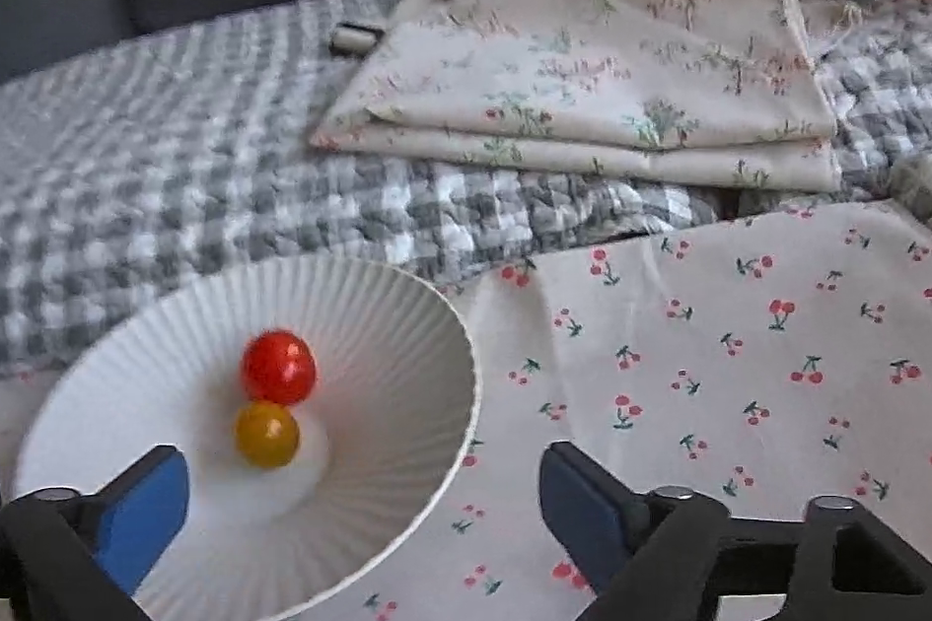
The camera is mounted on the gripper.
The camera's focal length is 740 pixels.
To head to the white ribbed bowl near (267, 544), should the red tomato near (278, 366) move down or up in the image?
[A] up
[B] down
Answer: B
The red tomato near (278, 366) narrower than 60 millimetres?
[A] Yes
[B] No
Answer: A
